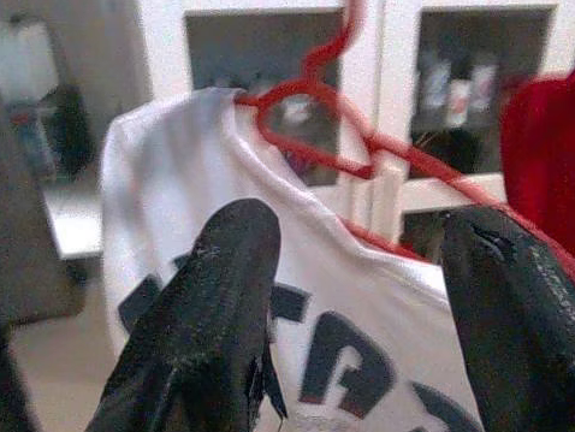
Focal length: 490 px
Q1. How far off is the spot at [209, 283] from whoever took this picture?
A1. Around 7.2 centimetres.

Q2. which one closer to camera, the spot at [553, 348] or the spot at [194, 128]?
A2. The spot at [553, 348].

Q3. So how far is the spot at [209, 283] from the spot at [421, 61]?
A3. Around 85.4 centimetres.

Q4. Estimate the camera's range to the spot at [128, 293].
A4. Around 36.1 centimetres.

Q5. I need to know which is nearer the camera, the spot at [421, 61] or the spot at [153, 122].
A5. The spot at [153, 122].

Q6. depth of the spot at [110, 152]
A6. Around 34.1 centimetres.

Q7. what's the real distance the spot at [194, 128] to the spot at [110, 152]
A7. Around 7.5 centimetres.

